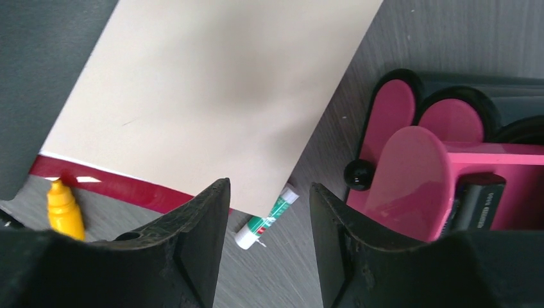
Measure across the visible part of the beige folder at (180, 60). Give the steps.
Physical span ≈ 15.9 cm
Edges: (107, 22), (313, 131)
Apparent span = √((313 - 107)² + (131 - 22)²) = 233 px
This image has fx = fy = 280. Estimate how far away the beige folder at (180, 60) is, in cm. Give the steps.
Distance from the camera = focal length × physical span / apparent span = 280 × 15.9 / 233 = 19.1 cm
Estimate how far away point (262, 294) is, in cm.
36.1
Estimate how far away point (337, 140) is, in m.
0.281
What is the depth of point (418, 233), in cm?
12.5
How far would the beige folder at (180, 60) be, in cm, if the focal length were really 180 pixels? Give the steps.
Distance from the camera = focal length × physical span / apparent span = 180 × 15.9 / 233 = 12.3 cm
